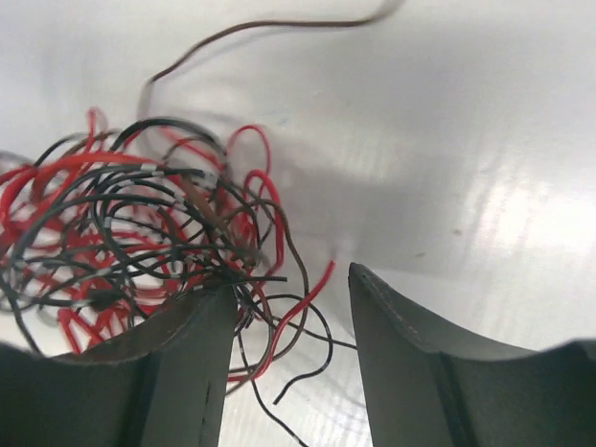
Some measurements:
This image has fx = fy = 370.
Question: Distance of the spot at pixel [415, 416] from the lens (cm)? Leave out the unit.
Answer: 6.8

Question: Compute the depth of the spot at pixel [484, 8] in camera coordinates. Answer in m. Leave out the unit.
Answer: 0.127

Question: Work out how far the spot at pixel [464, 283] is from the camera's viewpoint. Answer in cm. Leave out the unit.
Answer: 14.5

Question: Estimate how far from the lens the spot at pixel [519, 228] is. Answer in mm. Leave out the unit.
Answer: 136

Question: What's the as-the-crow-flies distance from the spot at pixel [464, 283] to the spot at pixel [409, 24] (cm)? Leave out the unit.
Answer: 9.8

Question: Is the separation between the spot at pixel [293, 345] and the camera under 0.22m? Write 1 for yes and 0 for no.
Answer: 1

